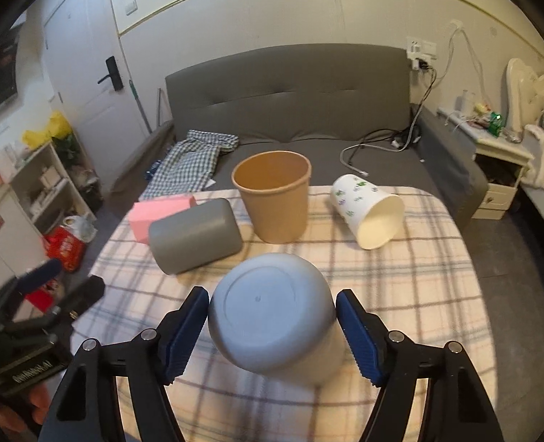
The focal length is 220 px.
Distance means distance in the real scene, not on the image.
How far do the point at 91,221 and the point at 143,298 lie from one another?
5.873 ft

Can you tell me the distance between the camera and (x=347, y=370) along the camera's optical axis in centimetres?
15.7

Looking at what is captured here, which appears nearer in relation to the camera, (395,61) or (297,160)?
(297,160)

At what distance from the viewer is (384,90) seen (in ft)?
2.458

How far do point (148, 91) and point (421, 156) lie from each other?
1.461 metres

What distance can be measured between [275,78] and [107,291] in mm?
960

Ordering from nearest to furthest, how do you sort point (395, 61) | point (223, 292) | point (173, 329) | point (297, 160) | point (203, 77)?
point (173, 329) < point (223, 292) < point (297, 160) < point (395, 61) < point (203, 77)

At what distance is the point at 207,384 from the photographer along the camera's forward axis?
162 mm

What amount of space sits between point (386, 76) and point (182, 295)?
1.041 metres

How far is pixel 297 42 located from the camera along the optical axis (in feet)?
2.531

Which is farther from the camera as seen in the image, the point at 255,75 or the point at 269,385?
the point at 255,75

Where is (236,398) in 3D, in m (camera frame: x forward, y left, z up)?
(0.151, 0.032, -0.159)

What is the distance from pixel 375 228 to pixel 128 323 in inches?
13.18

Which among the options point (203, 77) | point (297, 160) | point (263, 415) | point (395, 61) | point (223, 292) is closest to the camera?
point (223, 292)

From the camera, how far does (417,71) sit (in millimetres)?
710

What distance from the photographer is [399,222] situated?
0.796 feet

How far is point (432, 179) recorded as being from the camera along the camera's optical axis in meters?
0.644

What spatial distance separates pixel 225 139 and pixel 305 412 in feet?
3.407

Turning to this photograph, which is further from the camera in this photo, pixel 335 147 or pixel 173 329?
pixel 335 147

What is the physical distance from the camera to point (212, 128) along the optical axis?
100.7 centimetres

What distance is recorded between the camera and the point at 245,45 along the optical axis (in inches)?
31.89

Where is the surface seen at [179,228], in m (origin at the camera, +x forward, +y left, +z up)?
(0.234, 0.103, -0.007)

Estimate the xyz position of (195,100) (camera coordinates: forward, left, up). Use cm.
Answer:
(93.6, 37.6, 60.1)
